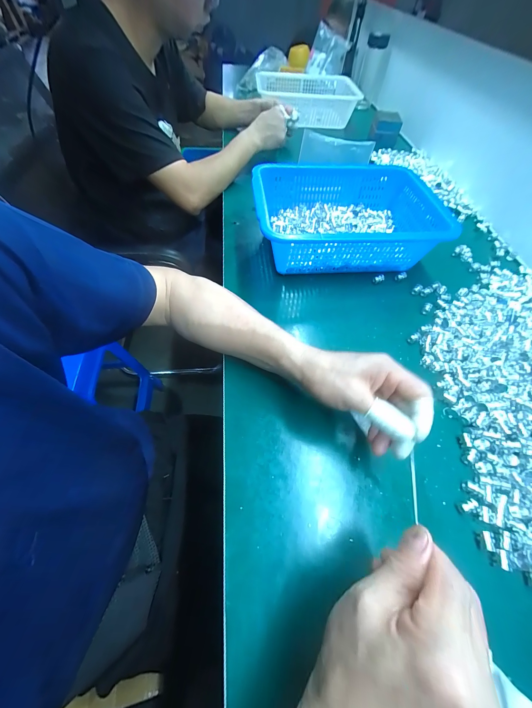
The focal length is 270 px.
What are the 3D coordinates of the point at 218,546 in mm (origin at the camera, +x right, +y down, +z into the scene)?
(-79, 319, 443)

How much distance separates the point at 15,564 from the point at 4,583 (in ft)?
0.036

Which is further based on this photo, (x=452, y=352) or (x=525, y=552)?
(x=452, y=352)

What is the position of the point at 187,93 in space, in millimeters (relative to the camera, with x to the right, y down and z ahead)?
(-214, -714, 731)

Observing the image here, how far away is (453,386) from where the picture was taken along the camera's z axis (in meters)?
0.348

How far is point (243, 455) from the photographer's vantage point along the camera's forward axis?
297 millimetres

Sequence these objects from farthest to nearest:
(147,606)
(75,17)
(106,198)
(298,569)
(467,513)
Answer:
(106,198) → (75,17) → (147,606) → (467,513) → (298,569)

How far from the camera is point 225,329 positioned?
1.068 ft

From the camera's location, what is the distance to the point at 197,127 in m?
0.815

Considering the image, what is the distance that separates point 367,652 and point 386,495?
0.153 metres

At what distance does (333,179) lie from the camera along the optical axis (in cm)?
51.1

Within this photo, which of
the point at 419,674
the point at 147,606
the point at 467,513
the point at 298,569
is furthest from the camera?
the point at 147,606

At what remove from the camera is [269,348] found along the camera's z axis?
300mm

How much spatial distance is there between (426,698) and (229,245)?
564 millimetres

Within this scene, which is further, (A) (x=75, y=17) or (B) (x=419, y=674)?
(A) (x=75, y=17)

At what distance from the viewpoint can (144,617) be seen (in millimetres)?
344

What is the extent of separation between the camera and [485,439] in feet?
1.014

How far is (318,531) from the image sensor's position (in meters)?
0.262

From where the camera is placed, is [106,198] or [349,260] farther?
[106,198]

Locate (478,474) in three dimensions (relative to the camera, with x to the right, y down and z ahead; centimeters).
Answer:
(23.4, 13.3, 29.3)

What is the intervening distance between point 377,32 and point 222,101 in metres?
0.569

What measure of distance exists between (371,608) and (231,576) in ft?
0.435

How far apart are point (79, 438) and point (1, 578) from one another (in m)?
0.110
